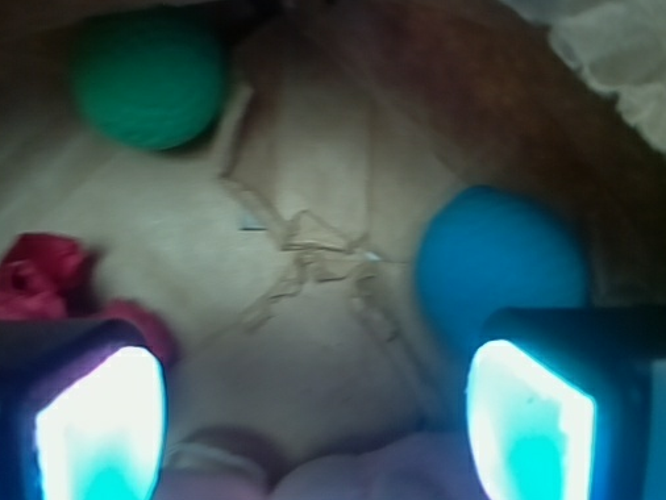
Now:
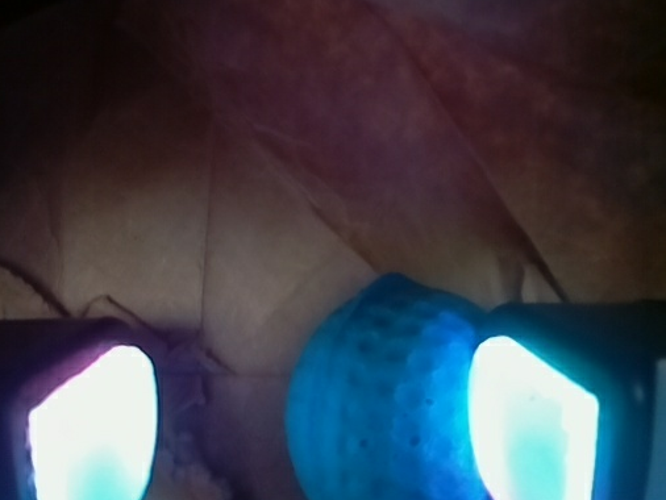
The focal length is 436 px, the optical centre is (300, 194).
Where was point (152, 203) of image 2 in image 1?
[332, 152]
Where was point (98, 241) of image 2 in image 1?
[300, 176]
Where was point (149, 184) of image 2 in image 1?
[330, 140]
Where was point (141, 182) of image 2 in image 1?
[325, 138]
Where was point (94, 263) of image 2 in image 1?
[298, 190]
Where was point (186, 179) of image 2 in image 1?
[353, 136]
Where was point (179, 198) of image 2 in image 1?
[350, 148]
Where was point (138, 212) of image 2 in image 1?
[324, 158]
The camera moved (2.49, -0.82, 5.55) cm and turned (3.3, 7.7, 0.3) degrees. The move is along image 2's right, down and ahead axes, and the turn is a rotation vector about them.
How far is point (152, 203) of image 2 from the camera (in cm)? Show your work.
Match in image 1: (332, 152)
Lens distortion: small
With the camera's turn undone = (332, 152) rotated by (-3.3, -7.7, -0.3) degrees = (273, 177)
Disparity in x = 273 - 152 = 121 px
Pixels from centre = 273 - 300 = -27 px
Depth = (focal length * move right - pixels from centre * move ahead) / disparity = (436 * 2.49 - (-27) * 5.55) / 121 = (1085.64 - (-149.85)) / 121 = 1235.49 / 121 = 10.2 cm
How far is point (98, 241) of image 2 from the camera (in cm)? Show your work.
Match in image 1: (300, 176)
Lens distortion: small
With the camera's turn undone = (300, 176) rotated by (-3.3, -7.7, -0.3) degrees = (241, 201)
Disparity in x = 241 - 98 = 143 px
Pixels from centre = 241 - 300 = -59 px
Depth = (focal length * move right - pixels from centre * move ahead) / disparity = (436 * 2.49 - (-59) * 5.55) / 143 = (1085.64 - (-327.45)) / 143 = 1413.09 / 143 = 9.9 cm
